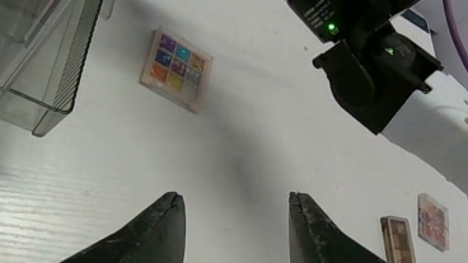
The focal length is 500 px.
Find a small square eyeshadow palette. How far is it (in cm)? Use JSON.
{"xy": [177, 69], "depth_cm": 52.4}
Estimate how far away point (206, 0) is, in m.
0.592
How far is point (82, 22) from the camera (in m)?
0.353
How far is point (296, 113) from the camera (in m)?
0.638
